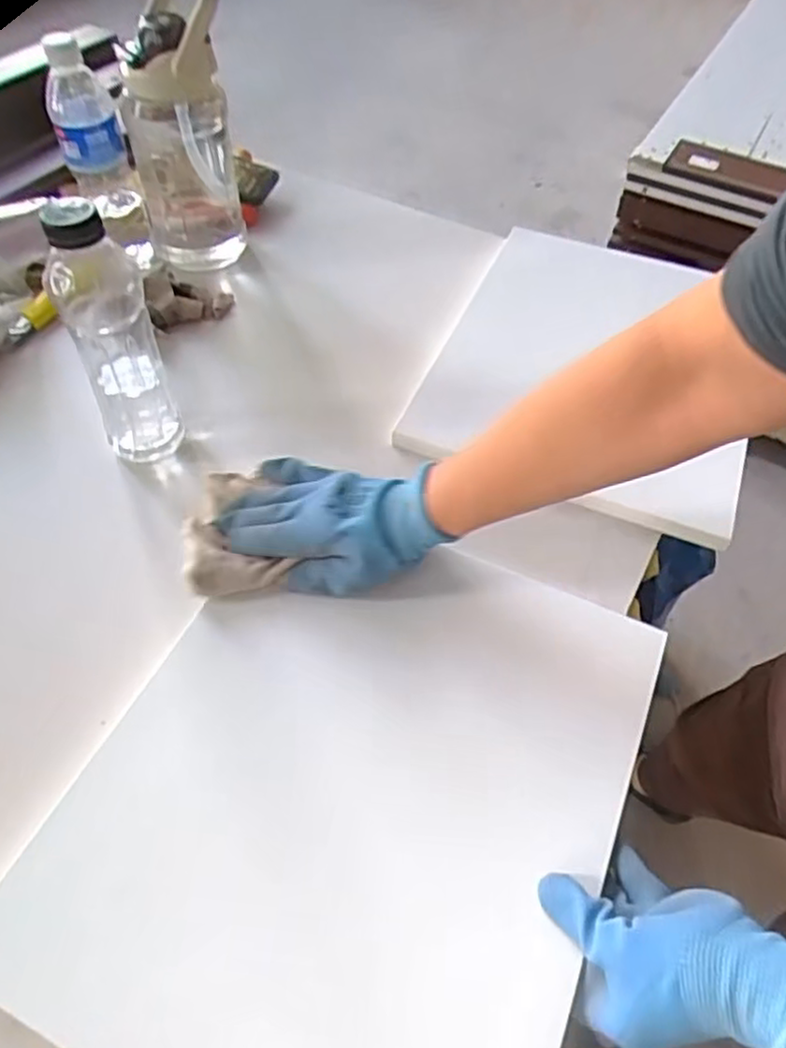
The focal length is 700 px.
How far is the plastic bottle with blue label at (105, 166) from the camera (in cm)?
74.0
